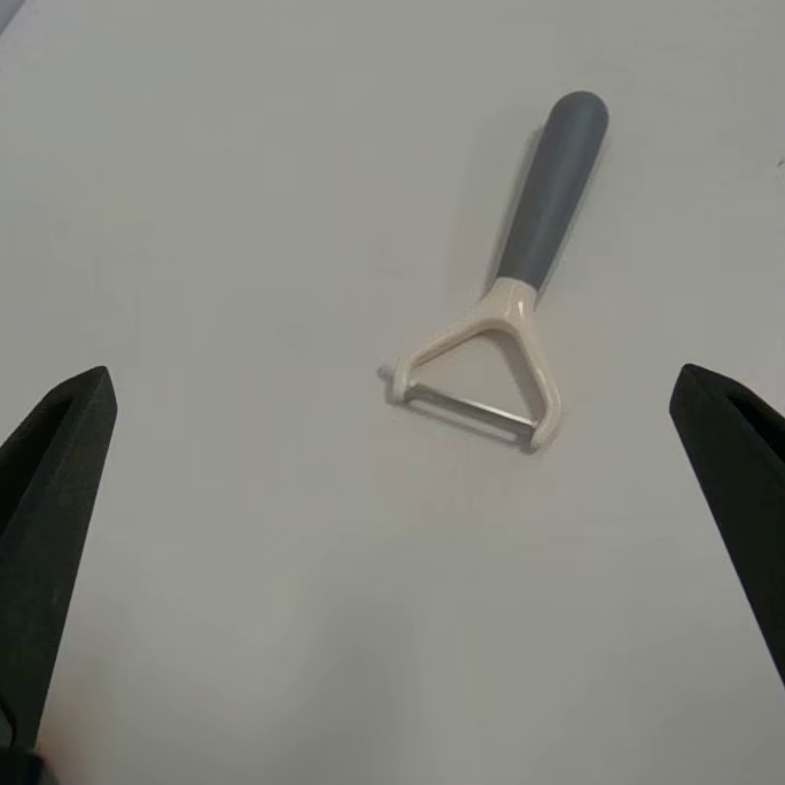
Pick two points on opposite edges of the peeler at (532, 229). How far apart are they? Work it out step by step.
True span ≈ 13.4 cm
Edge pixels: (469, 414), (580, 92)
Span in pixels = sqrt((580 - 469)^2 + (414 - 92)^2) = 341 px
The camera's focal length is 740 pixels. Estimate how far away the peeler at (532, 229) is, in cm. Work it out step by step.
Depth = focal length * true span / span in pixels = 740 * 13.4 / 341 = 29.1 cm
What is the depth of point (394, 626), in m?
0.28
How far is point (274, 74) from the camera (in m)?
0.35
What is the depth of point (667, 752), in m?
0.25
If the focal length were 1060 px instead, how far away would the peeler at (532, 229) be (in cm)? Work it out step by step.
Depth = focal length * true span / span in pixels = 1060 * 13.4 / 341 = 41.7 cm
